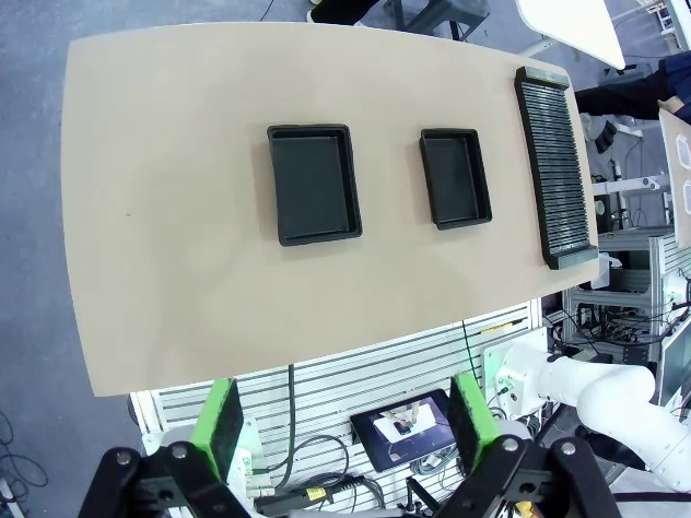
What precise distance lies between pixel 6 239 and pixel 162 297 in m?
1.163

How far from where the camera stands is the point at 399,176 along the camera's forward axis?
702 mm

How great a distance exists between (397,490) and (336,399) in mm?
332

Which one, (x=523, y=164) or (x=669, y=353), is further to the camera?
(x=669, y=353)

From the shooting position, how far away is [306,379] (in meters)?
0.789

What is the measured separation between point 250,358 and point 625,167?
318.9 cm

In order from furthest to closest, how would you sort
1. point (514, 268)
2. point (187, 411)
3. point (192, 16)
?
point (192, 16) > point (514, 268) > point (187, 411)

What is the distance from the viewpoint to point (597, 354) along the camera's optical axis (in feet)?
6.875

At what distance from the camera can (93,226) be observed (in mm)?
514

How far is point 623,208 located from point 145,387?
10.063 feet

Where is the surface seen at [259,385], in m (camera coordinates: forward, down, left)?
(0.745, 0.251, 0.171)

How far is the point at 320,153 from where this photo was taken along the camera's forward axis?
0.645 metres

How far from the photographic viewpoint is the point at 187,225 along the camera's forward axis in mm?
569

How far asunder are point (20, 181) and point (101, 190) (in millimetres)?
1074

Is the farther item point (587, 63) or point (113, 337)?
point (587, 63)

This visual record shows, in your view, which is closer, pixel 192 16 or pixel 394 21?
pixel 192 16

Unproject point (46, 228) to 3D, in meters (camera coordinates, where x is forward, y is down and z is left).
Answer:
(1.169, -0.116, 1.117)

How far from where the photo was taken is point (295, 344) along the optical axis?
0.635 metres

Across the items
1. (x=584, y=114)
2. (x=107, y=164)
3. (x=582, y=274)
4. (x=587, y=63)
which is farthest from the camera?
(x=587, y=63)

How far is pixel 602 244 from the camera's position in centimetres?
178.8

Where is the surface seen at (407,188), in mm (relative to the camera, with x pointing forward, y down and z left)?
(709, -129, -113)

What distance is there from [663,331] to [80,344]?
2546 mm

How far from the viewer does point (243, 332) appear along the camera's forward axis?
60.3cm
